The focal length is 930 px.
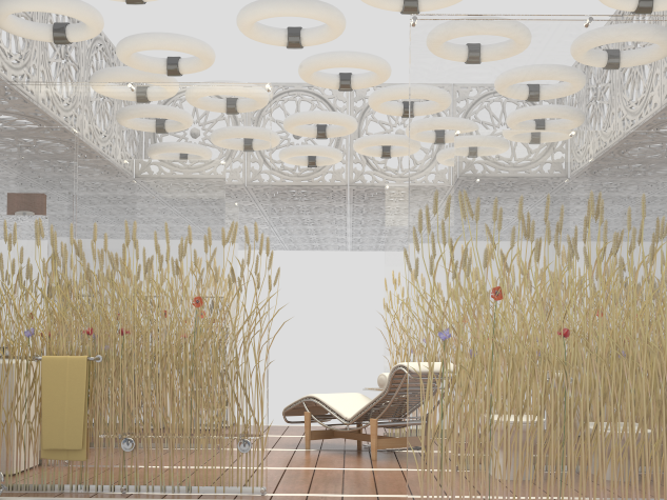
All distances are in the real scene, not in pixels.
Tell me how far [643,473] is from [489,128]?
6.09 ft

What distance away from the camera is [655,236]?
4.63 metres

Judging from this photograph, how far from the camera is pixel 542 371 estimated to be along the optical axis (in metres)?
4.57

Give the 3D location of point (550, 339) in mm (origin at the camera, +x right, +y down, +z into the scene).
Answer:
(1070, 442, 4583)

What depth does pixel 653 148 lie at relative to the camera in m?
4.67

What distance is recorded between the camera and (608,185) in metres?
4.66

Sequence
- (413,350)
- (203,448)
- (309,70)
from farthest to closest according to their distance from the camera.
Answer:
1. (309,70)
2. (203,448)
3. (413,350)

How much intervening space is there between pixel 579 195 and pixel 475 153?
21.7 inches

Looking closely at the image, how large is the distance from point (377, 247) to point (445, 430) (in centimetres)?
1328

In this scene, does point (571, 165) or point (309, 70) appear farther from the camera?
point (309, 70)

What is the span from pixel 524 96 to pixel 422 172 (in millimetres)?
635

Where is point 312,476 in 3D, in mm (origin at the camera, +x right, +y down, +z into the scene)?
(-153, 1636, 6667)

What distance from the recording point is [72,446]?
5.72m

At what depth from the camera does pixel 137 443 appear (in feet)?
19.0

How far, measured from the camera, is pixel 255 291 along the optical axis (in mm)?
5888

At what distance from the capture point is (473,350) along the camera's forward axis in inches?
181

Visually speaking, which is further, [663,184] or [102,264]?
[102,264]

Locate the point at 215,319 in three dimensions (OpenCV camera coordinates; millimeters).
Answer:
(-744, 439, 5875)

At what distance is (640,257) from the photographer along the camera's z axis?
4617 millimetres

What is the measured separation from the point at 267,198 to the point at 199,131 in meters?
0.61

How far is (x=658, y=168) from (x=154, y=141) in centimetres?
307

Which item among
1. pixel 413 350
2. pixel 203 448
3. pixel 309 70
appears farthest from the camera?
pixel 309 70

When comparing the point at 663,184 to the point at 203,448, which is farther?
the point at 203,448
